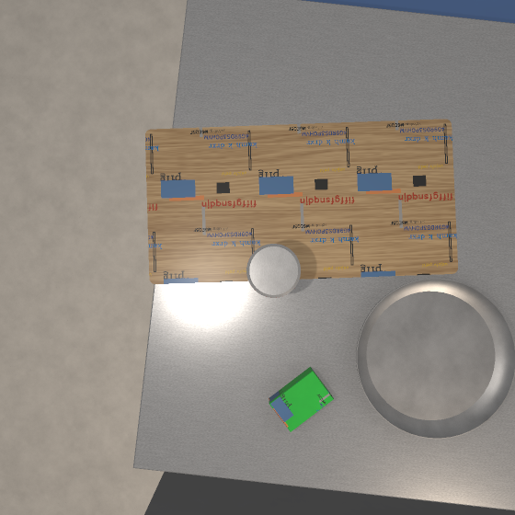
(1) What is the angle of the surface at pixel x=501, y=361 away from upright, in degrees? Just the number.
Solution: 56
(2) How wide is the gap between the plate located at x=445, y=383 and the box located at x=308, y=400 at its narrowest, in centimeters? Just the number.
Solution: 4.6
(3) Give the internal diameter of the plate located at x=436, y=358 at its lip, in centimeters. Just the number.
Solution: 24.0
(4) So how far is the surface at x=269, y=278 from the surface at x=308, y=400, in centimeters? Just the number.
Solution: 21.0
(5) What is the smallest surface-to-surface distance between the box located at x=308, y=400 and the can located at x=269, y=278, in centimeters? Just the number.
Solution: 12.6
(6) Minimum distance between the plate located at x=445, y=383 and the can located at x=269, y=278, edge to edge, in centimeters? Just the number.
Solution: 12.4
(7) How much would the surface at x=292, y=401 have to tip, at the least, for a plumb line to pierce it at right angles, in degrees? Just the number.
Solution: 0
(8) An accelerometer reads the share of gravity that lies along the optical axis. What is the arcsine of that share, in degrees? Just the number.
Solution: 89
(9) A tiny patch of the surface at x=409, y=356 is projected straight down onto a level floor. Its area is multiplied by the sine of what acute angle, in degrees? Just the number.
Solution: 90
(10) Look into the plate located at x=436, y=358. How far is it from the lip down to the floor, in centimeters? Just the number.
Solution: 2.3
